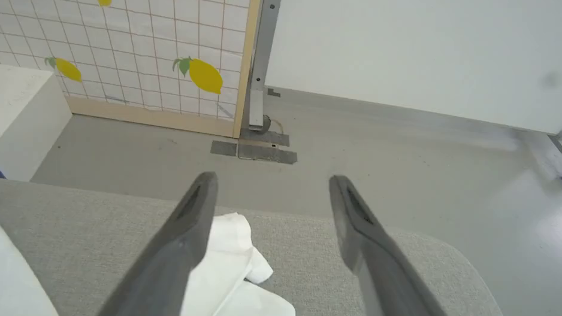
Between the spot at [285, 290] and the spot at [169, 151], which is nearer the lens? Reply in plain English.
Answer:
Should be the spot at [285, 290].
Estimate the true distance between the spot at [383, 63] and the spot at [256, 2]. Reply in plain English.
Answer:
Around 48.0 centimeters, point to point.
How far off is the spot at [115, 298] from whoever took this picture? Reply in plain English.
Answer:
Around 6.1 centimeters.
How far does the camera sit from the spot at [383, 63]? Reply in plain English.
Answer:
89.4 centimeters.
Give me the depth of the spot at [256, 2]. Reply in plain English.
Answer:
Maybe 57.2 centimeters.
